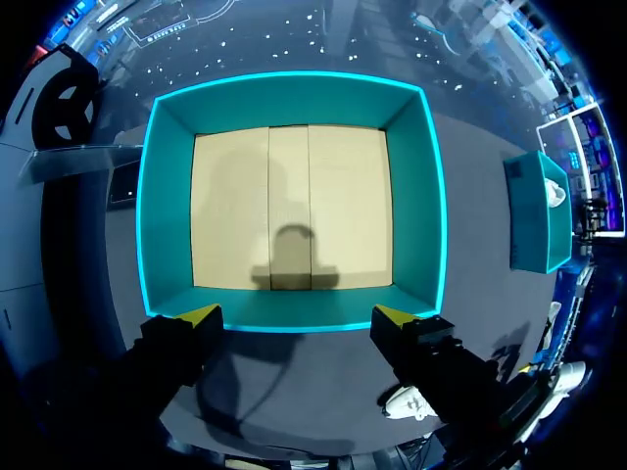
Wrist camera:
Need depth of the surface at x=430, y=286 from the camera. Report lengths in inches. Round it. 9
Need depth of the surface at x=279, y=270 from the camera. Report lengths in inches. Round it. 13
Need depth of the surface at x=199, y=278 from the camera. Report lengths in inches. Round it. 13
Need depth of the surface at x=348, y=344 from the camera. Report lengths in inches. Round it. 14
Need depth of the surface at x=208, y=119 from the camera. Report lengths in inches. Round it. 11
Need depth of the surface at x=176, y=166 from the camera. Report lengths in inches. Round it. 11
